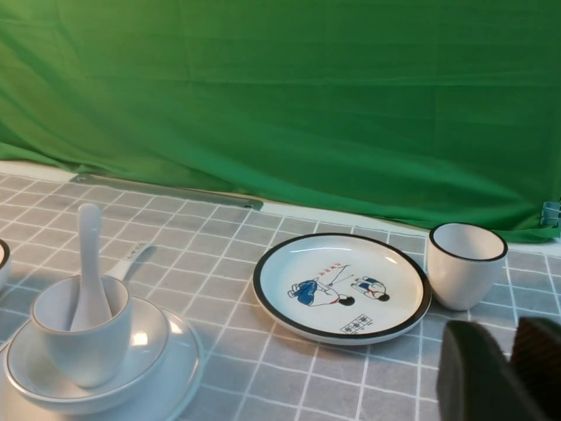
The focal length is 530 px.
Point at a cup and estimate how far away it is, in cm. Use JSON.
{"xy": [467, 253], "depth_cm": 56.3}
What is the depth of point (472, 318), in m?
0.561
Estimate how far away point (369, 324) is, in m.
0.536
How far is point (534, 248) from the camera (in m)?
0.686
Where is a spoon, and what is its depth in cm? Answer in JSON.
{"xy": [93, 313], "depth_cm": 41.1}
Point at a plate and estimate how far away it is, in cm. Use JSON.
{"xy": [339, 287], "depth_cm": 59.0}
